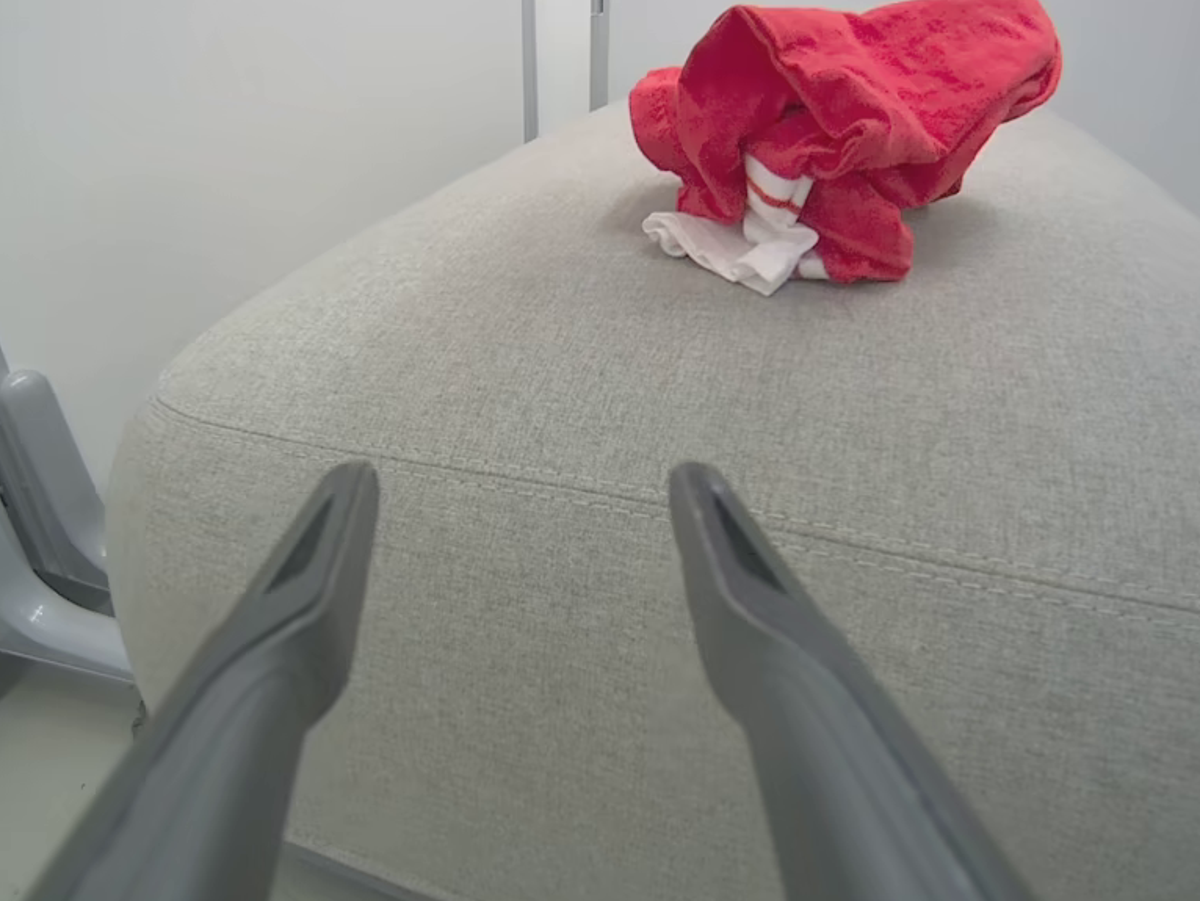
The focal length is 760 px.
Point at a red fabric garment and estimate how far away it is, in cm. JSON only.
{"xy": [845, 113], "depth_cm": 28.1}
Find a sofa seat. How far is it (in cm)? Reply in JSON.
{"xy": [1033, 364], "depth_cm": 25.9}
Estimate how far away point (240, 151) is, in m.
0.72
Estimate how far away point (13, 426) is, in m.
0.55
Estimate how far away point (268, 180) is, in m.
0.77
